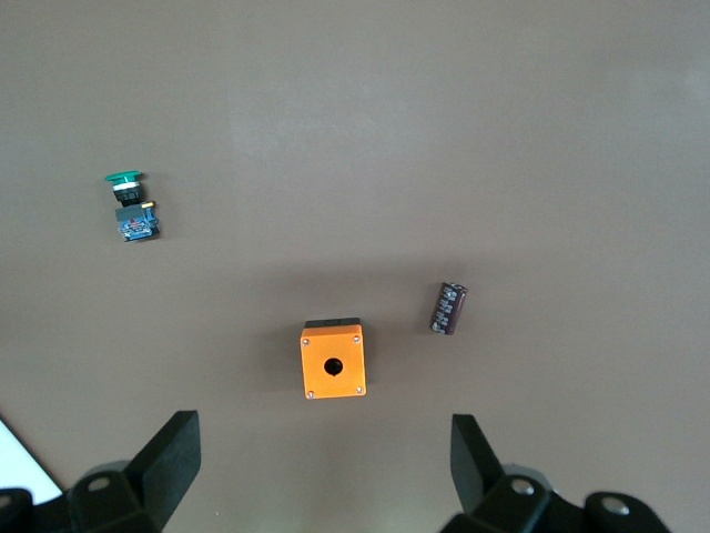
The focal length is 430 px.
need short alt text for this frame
Wrist camera view of three small parts spread out on a grey surface.
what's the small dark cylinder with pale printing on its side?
Looks like an electrolytic capacitor
The orange cube near column 333, row 361 is how far from the camera?
520 millimeters
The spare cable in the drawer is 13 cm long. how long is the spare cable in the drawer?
13 cm
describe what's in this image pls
Two black gripper fingers reach in from the bottom over a plain grey surface holding an orange box with a hole in it, a dark printed cylinder, and a green-topped push button with a blue body.
